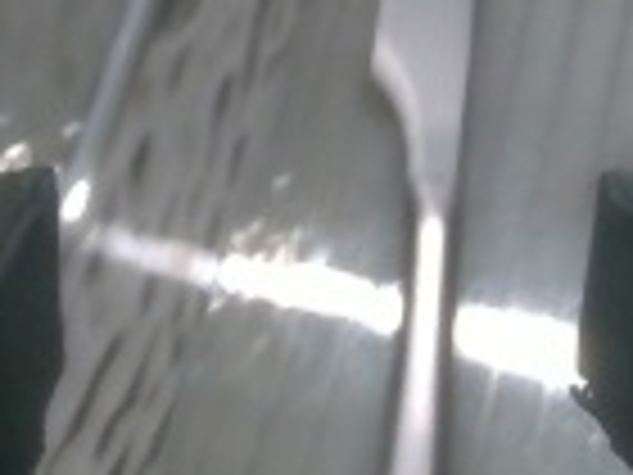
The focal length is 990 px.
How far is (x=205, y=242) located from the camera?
198mm

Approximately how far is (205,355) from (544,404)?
6.8cm

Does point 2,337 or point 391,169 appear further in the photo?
point 391,169

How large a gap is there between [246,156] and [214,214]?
1.7 centimetres

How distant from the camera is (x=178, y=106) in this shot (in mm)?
166

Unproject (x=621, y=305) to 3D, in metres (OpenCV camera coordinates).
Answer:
(0.030, 0.007, 0.102)

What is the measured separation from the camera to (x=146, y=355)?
0.183 m

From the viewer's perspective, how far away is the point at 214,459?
198 millimetres

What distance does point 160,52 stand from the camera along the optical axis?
5.97 inches

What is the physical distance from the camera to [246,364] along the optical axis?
0.668 ft

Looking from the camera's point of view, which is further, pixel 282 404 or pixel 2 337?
pixel 282 404

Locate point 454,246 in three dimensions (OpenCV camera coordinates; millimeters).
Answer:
(28, 2, 207)

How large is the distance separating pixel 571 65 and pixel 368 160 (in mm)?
49

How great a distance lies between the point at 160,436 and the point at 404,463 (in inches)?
1.90

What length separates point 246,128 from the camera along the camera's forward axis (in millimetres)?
205

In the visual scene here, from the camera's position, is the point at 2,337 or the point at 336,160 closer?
the point at 2,337

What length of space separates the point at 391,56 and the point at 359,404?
0.078 meters

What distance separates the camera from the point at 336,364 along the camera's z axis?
0.202 m

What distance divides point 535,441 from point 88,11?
127 mm

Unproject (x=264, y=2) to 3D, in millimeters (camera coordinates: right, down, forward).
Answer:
(-11, -48, 196)

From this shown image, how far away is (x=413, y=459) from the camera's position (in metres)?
0.195
